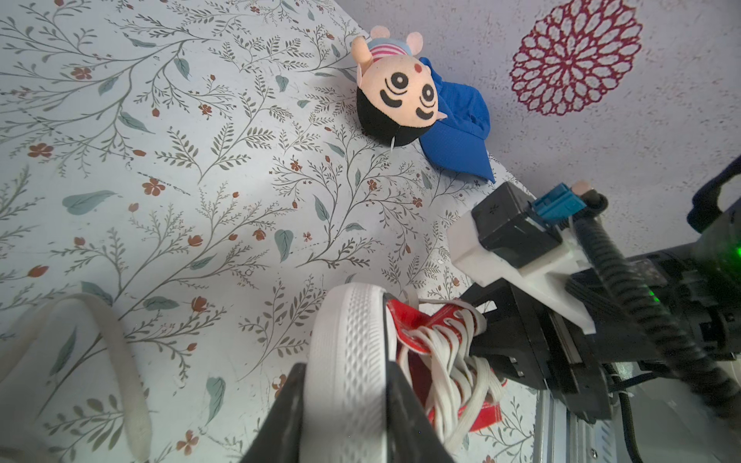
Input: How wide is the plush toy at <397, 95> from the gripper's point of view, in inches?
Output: 4.2in.
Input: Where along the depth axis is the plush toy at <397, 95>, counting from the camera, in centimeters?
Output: 34.2cm.
